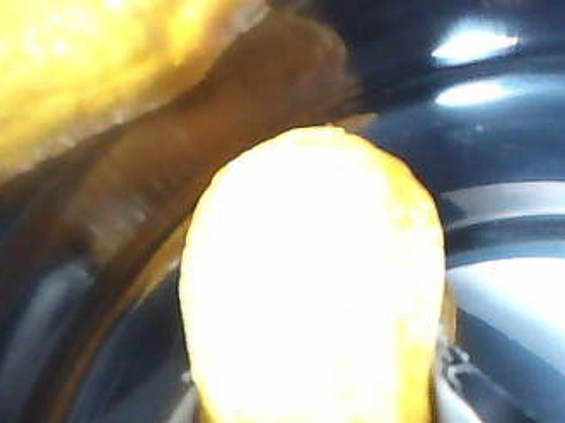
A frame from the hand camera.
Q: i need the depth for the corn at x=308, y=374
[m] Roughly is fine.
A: Looks like 0.10 m.
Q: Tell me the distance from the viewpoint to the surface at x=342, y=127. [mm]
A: 144 mm or so.
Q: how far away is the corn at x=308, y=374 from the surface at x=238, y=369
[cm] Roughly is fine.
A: Best guess: 1 cm.
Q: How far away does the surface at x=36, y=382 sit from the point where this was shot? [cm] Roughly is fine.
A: The surface at x=36, y=382 sits about 13 cm away.
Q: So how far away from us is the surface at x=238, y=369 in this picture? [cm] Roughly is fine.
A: That's 10 cm.
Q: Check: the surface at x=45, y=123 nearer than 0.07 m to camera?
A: nope
